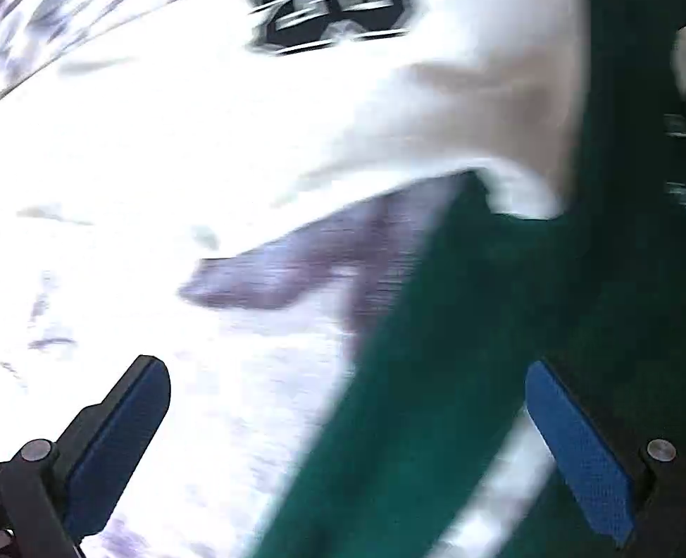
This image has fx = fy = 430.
Given the surface at column 671, row 219 and the surface at column 244, row 1, the farther one from the lens is the surface at column 244, row 1.
The estimated depth of the surface at column 315, row 33 from the camera is 8.5 inches.
Looking through the camera, the surface at column 3, row 376 is about 8.9 inches away.
Along the camera's viewing axis, the surface at column 470, row 347 is 7.8 inches out.
